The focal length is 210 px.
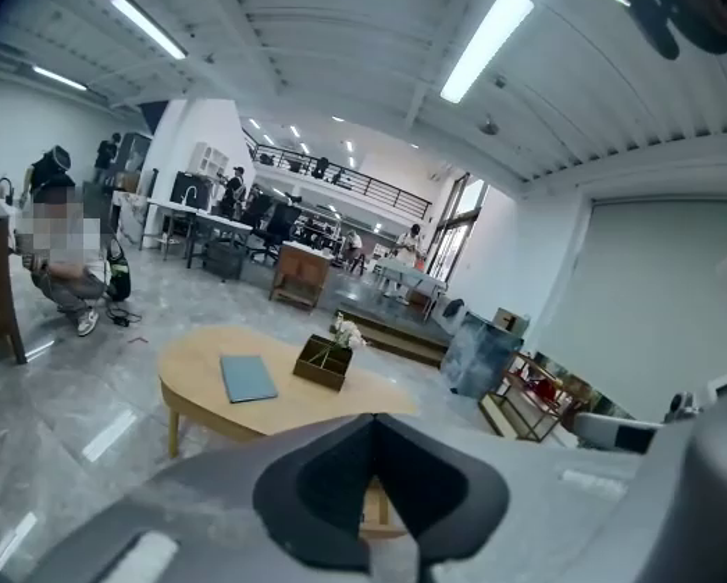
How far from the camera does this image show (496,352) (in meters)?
1.75

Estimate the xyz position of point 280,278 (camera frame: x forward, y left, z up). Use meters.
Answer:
(2.577, 1.063, 0.167)

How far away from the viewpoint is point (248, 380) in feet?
1.92

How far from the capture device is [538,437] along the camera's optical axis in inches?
44.58

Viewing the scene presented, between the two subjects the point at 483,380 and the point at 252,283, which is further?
the point at 252,283

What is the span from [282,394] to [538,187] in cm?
344.6

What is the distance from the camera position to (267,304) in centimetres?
240.6

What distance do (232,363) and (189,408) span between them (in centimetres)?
20.3

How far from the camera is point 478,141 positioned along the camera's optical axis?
2.14 m

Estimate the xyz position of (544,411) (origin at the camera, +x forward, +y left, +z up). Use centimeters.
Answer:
(112.3, -136.9, -88.4)

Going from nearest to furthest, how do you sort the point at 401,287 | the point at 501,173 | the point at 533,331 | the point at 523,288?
the point at 533,331 → the point at 523,288 → the point at 501,173 → the point at 401,287

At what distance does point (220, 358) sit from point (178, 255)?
3393 millimetres

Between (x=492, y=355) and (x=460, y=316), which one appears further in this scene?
(x=460, y=316)

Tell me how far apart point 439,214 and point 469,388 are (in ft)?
15.72

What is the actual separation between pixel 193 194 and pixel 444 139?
148.28 inches

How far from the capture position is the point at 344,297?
9.931 ft

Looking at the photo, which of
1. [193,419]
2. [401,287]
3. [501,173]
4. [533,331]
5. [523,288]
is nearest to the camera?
[193,419]

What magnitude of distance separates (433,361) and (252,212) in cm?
359.2

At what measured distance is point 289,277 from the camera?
2.69 metres

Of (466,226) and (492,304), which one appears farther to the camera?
(466,226)

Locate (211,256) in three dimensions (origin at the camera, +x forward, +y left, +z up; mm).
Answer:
(2683, 2206, 536)

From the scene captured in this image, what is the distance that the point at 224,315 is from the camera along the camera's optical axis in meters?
1.79

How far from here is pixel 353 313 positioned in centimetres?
258.0
